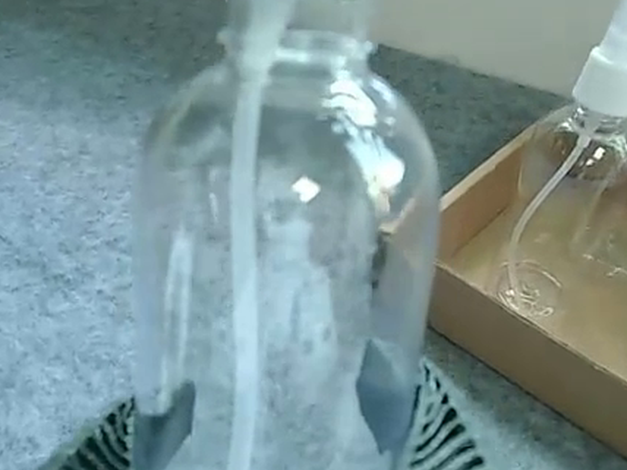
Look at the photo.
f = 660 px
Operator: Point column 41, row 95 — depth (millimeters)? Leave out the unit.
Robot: 440
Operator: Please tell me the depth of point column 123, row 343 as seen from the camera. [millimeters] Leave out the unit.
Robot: 290
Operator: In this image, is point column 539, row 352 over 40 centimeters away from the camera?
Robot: no
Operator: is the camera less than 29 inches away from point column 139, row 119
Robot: yes
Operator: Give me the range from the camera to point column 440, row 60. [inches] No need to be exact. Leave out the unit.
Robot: 19
